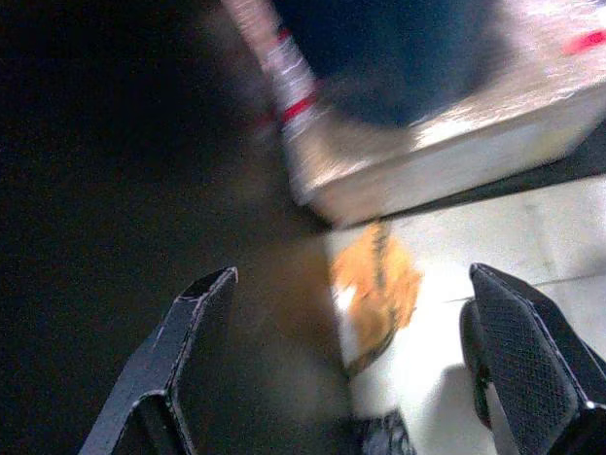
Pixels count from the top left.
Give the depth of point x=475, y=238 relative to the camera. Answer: Point x=475, y=238 sits about 65.1 cm away.
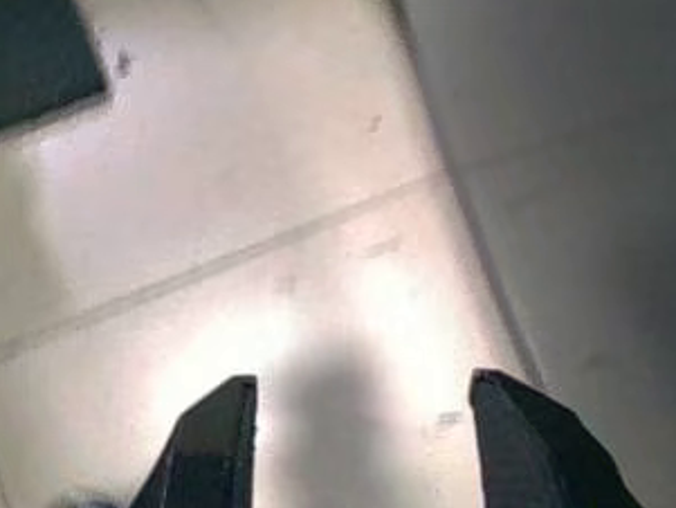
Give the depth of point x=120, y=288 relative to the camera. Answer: Point x=120, y=288 sits about 67.4 cm away.
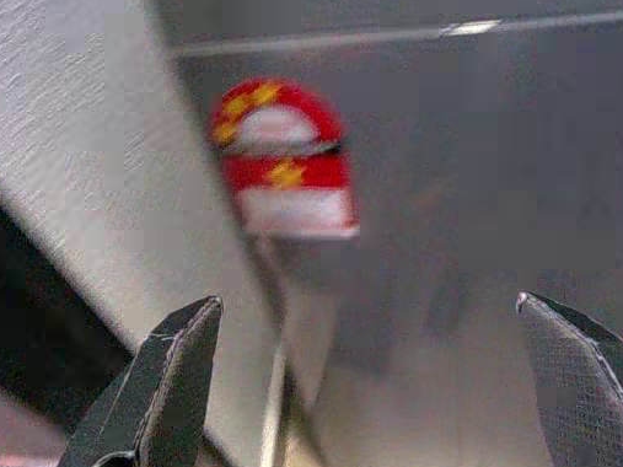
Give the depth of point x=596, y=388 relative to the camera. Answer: Point x=596, y=388 sits about 8.0 cm away.
